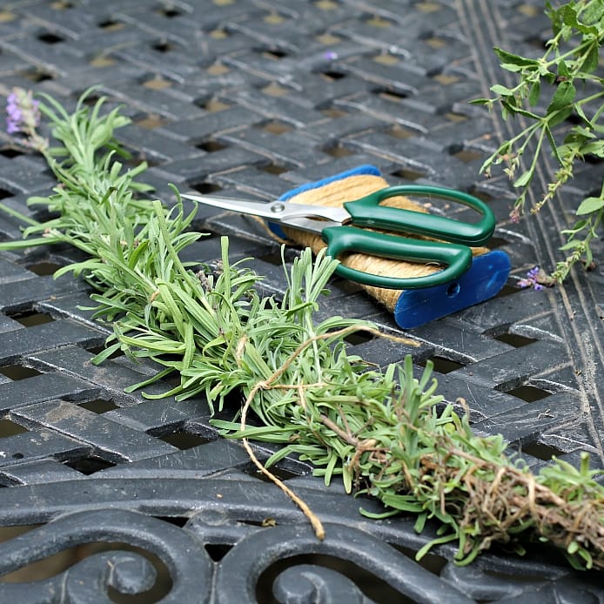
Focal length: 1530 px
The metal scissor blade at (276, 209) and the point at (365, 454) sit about 0.20 meters from each other.
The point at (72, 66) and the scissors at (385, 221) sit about 0.32 meters from each other.
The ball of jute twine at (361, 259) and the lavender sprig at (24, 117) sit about 0.26 meters from each other.
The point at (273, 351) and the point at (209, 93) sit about 0.32 meters from each other.
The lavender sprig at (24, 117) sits 0.94 meters from the camera.
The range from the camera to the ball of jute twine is 0.80 meters.
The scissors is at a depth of 0.81 meters.
